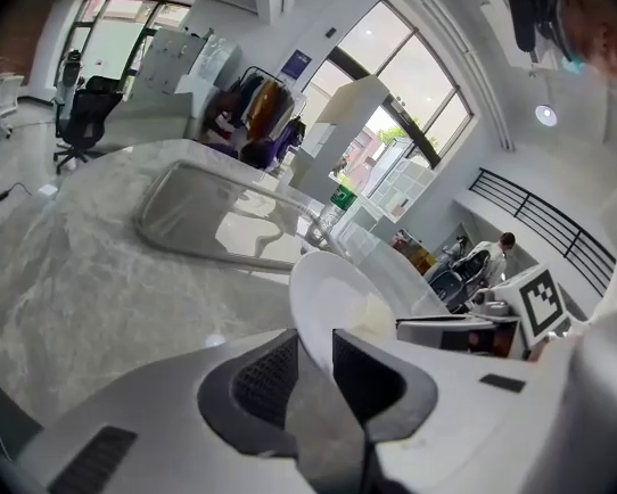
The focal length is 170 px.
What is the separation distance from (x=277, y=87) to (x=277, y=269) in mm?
2899

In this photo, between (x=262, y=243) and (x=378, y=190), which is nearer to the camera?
(x=262, y=243)

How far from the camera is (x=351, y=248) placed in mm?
478

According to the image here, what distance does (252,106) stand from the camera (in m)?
1.832

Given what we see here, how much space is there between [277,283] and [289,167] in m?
2.481

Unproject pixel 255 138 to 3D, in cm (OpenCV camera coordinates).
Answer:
(-82.7, -168.0, 232.5)

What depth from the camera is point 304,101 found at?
7.049ft

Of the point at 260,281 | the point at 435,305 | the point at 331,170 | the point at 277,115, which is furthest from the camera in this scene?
the point at 277,115

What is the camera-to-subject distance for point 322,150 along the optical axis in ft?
5.248

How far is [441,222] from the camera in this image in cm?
411.7

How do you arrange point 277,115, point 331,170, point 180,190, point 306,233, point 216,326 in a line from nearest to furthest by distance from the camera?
1. point 216,326
2. point 180,190
3. point 306,233
4. point 331,170
5. point 277,115

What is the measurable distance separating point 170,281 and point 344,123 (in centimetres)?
189.6

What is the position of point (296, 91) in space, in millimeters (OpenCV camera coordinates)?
(-196, -2368, 2061)

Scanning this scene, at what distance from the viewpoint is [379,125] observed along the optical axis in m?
3.085

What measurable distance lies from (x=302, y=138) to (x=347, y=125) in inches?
46.39

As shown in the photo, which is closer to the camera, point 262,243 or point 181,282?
point 181,282

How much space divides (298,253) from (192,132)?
271.9cm

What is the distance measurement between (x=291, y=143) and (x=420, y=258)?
3941 mm

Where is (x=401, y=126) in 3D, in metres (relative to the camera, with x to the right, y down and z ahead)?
(1.943, -2.529, 2.875)

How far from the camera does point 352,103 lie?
4.515 ft

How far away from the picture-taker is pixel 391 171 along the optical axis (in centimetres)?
319.3

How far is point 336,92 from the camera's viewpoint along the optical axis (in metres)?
1.852

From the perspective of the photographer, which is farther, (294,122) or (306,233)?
(294,122)
